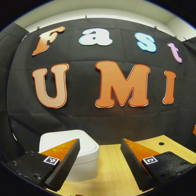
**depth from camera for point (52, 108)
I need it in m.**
Roughly 0.570 m.

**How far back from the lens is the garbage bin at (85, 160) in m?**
0.232 m from the camera.

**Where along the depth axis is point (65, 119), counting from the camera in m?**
About 0.589 m.

